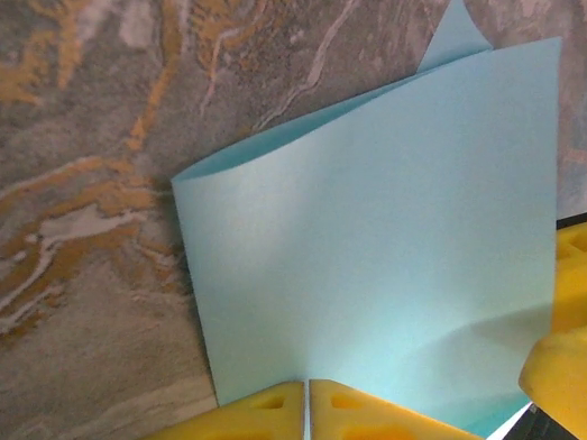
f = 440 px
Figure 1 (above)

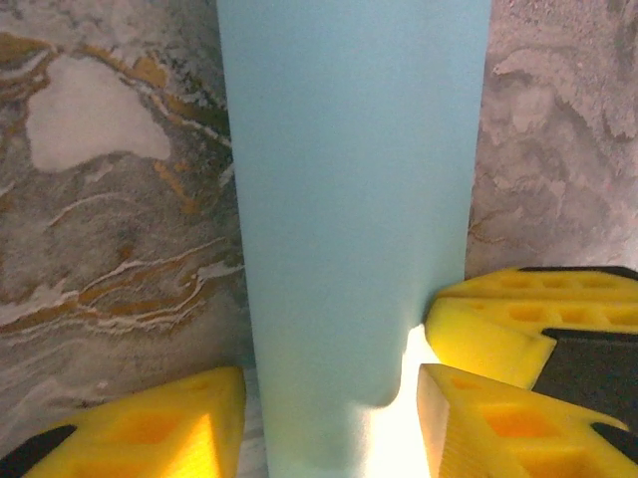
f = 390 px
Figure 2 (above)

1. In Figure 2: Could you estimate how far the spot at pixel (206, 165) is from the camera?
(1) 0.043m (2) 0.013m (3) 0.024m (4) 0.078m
(4)
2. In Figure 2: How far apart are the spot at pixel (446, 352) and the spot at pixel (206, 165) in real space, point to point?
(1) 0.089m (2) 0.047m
(1)
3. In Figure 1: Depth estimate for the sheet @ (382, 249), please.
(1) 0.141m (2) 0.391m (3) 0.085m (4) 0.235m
(3)
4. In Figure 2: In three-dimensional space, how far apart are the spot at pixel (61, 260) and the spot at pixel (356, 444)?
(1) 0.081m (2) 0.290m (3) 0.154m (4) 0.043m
(1)
